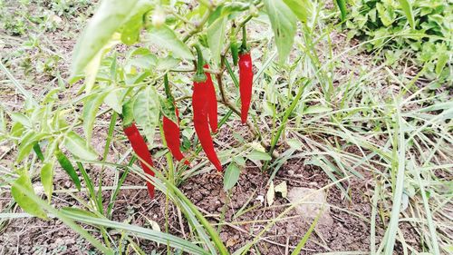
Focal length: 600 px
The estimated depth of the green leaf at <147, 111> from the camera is 0.588 m.
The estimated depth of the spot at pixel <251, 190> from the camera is 0.824 m.
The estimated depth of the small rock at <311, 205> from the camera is 0.809 m.
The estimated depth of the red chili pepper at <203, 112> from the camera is 0.679 m.
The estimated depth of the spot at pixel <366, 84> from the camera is 1.004 m.
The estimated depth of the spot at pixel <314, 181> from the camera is 0.839 m.
